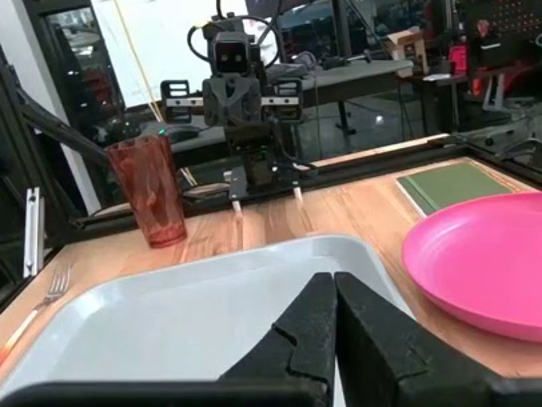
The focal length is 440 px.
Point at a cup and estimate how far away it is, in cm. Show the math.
Position in the image: (142, 155)
Opposite edges: (135, 139), (170, 245)
Span in the image = √((170 - 135)² + (245 - 139)²) = 112 px
Real span ≈ 16.2 cm
Depth = focal length · real span / span in the image = 440 · 16.2 / 112 = 63.6 cm
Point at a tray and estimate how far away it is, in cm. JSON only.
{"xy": [162, 326], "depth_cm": 44.4}
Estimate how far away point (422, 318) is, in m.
0.383
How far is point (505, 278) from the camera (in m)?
0.413
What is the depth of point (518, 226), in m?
0.474
